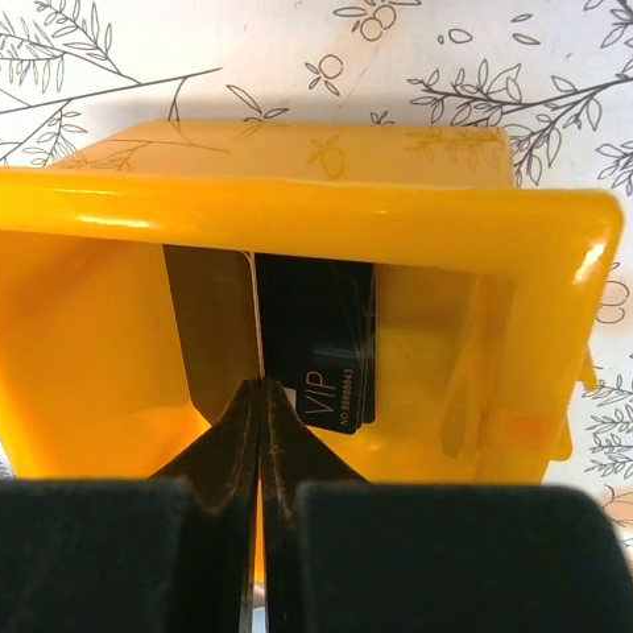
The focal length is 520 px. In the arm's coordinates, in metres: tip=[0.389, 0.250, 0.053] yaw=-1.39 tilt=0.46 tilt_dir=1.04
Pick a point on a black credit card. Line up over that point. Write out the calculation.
Black credit card: pixel (315, 302)
Where the gripper would land: (278, 359)
Error right in the picture ~ 0.010 m
Error up in the picture ~ 0.023 m
Picture right, in the arm's axes = (cos(yaw), sin(yaw)) = (cos(-1.39), sin(-1.39)) = (0.180, -0.984)
Picture up, in the arm's axes = (-sin(yaw), cos(yaw)) = (0.984, 0.180)
Move = error right * picture right + error up * picture up = 0.010 * (0.180, -0.984) + 0.023 * (0.984, 0.180) = (0.024, -0.006) m
Goal = tip + move = (0.389, 0.250) + (0.024, -0.006) = (0.413, 0.244) m
Distance to move = sqrt(0.024**2 + (-0.006)**2) = 0.025 m
Lined up already (within 0.02 m)? 0.025 >= 0.02, so no
